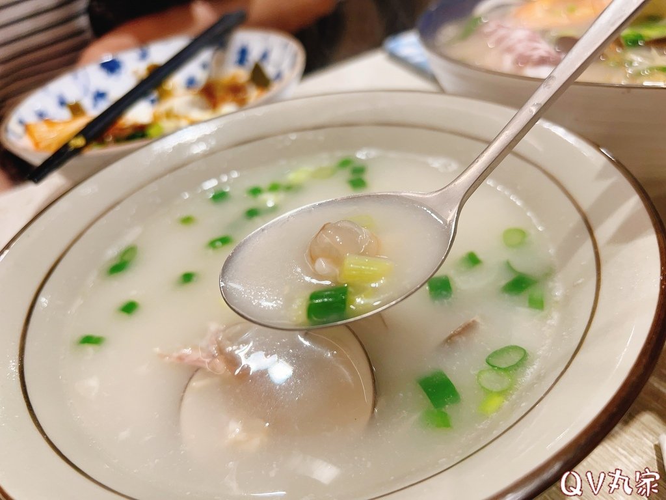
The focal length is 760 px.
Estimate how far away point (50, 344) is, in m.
0.20
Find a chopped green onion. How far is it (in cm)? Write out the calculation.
Position in the image: (364, 269)
Edges: (339, 271), (392, 267)
Size in the image = √((392 - 339)² + (271 - 267)²) = 53 px
Actual size ≈ 1.3 cm
Distance = focal length · actual size / size in the image = 760 · 1.3 / 53 = 18.6 cm
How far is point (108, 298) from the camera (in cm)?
21.4
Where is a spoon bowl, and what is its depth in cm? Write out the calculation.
Position in the image: (298, 266)
Edges: (220, 288), (453, 220)
Size in the image = √((453 - 220)² + (288 - 220)²) = 243 px
Actual size ≈ 6.1 cm
Distance = focal length · actual size / size in the image = 760 · 6.1 / 243 = 19.1 cm
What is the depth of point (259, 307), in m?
0.18
